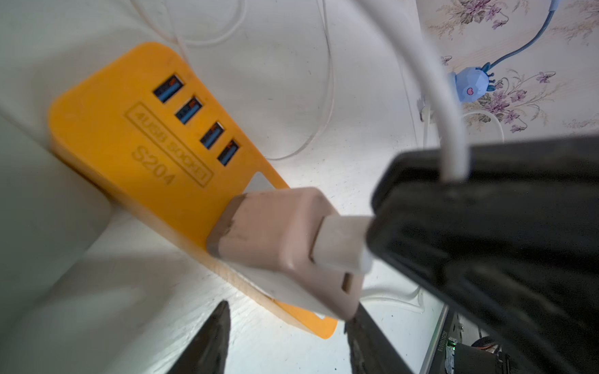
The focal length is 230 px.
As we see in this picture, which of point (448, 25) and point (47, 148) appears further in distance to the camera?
point (448, 25)

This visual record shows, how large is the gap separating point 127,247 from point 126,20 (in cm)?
9.4

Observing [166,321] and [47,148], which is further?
[166,321]

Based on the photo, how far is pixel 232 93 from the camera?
0.14 m

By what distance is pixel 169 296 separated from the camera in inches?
3.97

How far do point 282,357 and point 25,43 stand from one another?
0.601ft

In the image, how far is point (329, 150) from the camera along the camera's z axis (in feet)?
0.67

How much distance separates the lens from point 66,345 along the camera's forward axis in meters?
0.08

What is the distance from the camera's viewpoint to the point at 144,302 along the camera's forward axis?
0.309ft

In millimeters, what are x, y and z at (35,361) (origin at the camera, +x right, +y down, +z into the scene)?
(-84, 52, 71)

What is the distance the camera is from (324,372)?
0.17 metres

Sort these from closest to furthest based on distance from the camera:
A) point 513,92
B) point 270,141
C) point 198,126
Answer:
point 198,126
point 270,141
point 513,92

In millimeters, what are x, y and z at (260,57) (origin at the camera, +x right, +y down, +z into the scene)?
(-27, -84, 155)

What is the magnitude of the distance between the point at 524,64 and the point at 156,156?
27.69 inches

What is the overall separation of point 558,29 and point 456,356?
0.59 metres

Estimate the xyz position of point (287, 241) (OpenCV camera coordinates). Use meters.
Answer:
(-0.003, 0.013, 0.060)

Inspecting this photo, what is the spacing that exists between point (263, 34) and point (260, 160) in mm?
107

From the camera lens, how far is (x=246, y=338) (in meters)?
0.13

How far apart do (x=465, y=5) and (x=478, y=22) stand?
0.151 ft

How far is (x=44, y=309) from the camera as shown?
2.86 inches

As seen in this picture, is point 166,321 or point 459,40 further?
point 459,40

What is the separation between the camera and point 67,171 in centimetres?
7.9

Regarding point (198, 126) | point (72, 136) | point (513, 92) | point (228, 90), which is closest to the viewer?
point (72, 136)
